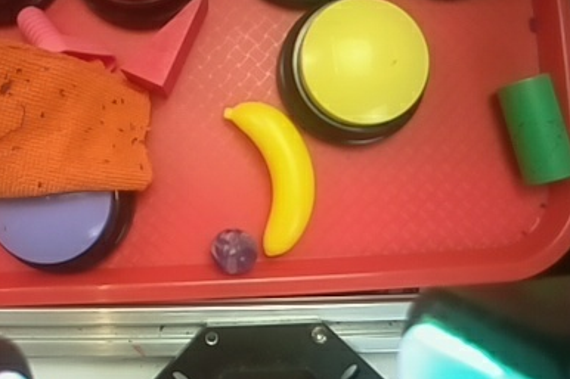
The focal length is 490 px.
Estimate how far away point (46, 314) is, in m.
0.280
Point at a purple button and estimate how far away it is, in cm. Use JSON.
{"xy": [50, 227], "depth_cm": 25.9}
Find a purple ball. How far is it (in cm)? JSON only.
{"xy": [234, 248], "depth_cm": 26.8}
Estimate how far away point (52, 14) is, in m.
0.293
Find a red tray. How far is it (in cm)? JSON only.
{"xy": [542, 230], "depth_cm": 28.9}
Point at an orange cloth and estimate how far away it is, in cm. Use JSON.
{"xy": [56, 123], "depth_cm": 23.4}
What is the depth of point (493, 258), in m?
0.283
